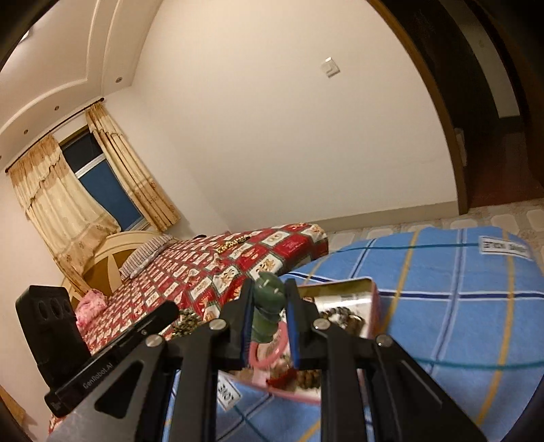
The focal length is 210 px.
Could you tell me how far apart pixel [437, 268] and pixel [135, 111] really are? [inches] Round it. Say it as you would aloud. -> one hundred fourteen inches
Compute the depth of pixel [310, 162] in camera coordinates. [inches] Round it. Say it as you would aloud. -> fifty-two inches
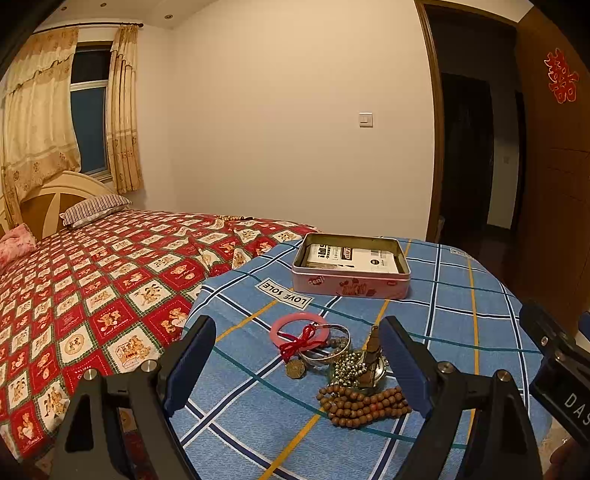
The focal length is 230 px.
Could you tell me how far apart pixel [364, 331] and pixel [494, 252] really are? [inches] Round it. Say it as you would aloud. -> one hundred thirteen inches
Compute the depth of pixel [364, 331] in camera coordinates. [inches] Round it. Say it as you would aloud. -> eleven inches
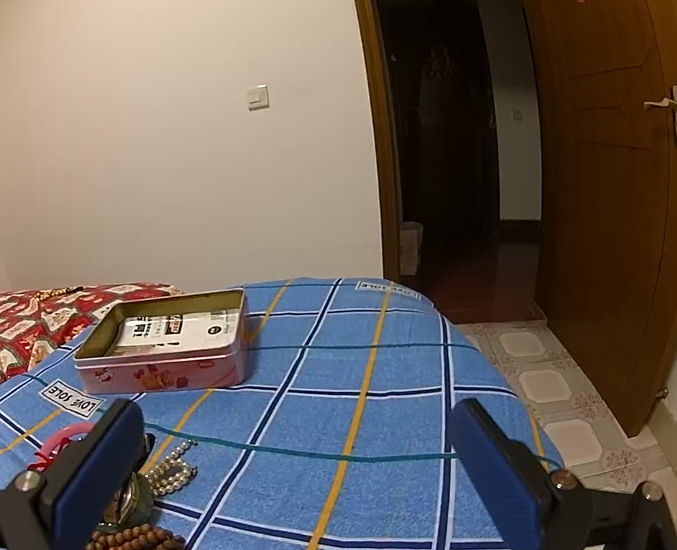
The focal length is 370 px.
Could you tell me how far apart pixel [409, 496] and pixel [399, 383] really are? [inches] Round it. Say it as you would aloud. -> five inches
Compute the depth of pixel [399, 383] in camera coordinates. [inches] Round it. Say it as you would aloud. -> thirteen inches
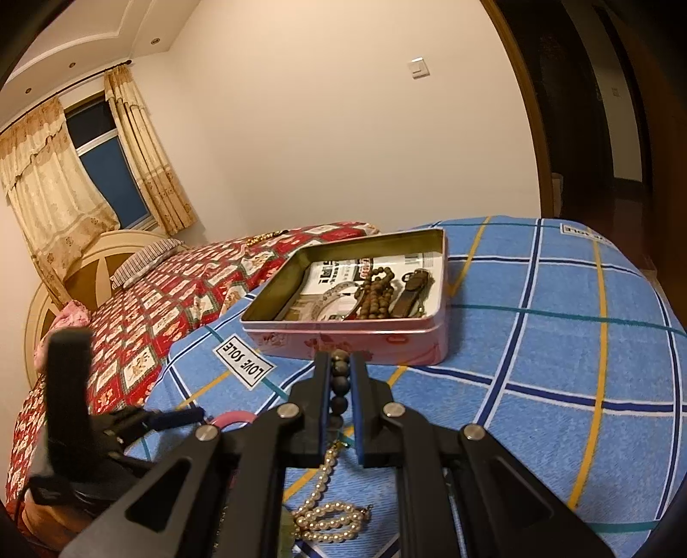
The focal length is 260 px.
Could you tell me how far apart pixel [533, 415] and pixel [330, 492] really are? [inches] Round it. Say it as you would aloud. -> five inches
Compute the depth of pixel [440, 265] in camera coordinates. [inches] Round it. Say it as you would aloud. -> eleven inches
